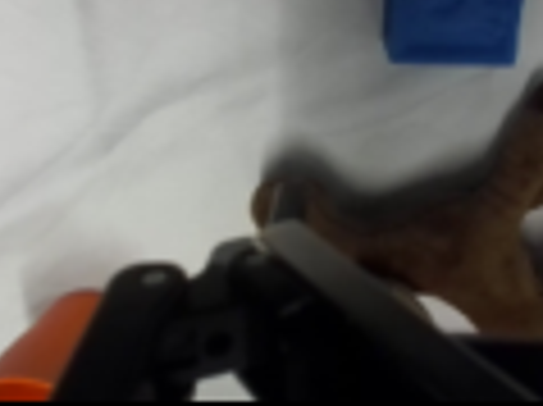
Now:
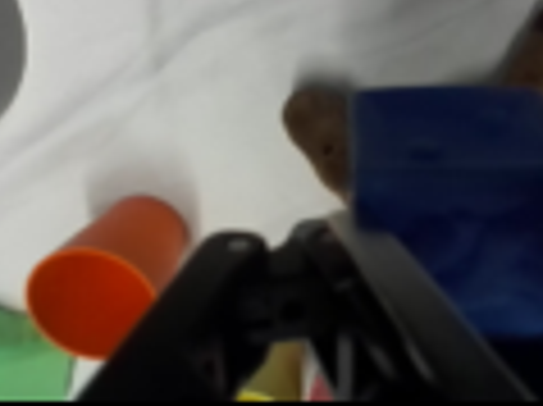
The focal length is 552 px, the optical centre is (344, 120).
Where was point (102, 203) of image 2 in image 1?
[43, 300]
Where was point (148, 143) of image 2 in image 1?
[95, 233]
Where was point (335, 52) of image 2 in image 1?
[308, 131]
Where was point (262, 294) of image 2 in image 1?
on the gripper
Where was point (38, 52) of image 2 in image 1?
out of view
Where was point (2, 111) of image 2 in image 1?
out of view
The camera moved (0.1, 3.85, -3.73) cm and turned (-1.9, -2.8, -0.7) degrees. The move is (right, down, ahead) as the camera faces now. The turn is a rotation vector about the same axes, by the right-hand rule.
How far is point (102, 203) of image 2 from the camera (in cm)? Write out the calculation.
Match in image 1: (43, 300)
Lens distortion: small
Corrected for the turn = (43, 300) rotated by (1.9, 2.8, 0.7) degrees = (78, 272)
Parallax in y = 272 − 203 = 69 px
Pixels from centre = 272 − 120 = 152 px
Depth = (focal length × move down − pixels from centre × move ahead) ÷ parallax = (552 × 3.85 − 152 × (-3.73)) ÷ 69 = (2125.2 − (-566.96)) ÷ 69 = 2692.16 ÷ 69 = 39.0 cm
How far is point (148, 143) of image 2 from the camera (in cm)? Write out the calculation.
Match in image 1: (95, 233)
Lens distortion: small
Corrected for the turn = (95, 233) rotated by (1.9, 2.8, 0.7) degrees = (127, 209)
Parallax in y = 209 − 143 = 66 px
Pixels from centre = 209 − 120 = 89 px
Depth = (focal length × move down − pixels from centre × move ahead) ÷ parallax = (552 × 3.85 − 89 × (-3.73)) ÷ 66 = (2125.2 − (-331.97)) ÷ 66 = 2457.17 ÷ 66 = 37.2 cm
